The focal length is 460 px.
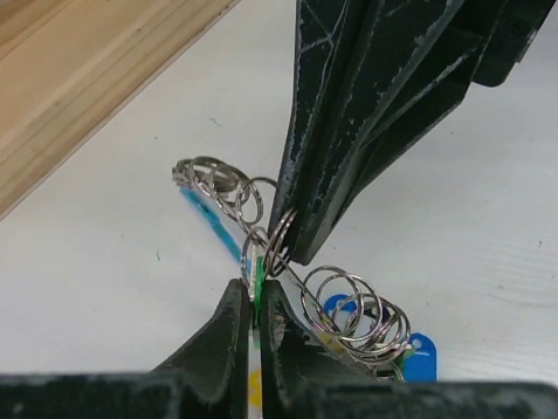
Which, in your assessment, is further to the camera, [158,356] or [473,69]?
[158,356]

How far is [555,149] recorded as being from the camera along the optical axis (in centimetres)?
32.6

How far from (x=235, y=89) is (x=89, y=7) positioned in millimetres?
270

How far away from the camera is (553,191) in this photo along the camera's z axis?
1.015 ft

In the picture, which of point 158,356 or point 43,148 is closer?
point 158,356

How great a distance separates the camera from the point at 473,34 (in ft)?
0.412

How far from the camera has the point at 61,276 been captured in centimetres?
36.0

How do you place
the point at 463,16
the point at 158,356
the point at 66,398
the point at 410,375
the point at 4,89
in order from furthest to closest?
the point at 4,89, the point at 158,356, the point at 410,375, the point at 463,16, the point at 66,398

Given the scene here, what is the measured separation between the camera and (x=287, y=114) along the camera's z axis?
0.399m

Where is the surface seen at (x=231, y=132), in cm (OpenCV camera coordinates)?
(-4.2, -6.7, 40.3)

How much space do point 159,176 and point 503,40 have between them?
31.2 cm

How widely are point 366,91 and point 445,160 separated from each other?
0.837ft

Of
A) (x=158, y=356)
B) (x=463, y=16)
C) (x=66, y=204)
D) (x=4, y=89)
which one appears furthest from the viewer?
(x=4, y=89)

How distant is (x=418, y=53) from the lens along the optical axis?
10.0cm

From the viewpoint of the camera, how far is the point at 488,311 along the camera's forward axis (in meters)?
0.276

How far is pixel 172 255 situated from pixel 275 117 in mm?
149

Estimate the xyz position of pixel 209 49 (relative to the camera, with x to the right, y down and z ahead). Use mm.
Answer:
(-71, -163, 472)

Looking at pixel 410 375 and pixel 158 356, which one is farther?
pixel 158 356

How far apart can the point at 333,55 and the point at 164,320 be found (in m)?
0.260

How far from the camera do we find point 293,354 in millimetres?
85

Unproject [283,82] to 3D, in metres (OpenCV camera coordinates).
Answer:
(0.004, -0.115, 0.421)

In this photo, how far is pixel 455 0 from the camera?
9.3 centimetres

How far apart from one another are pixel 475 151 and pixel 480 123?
0.027 metres
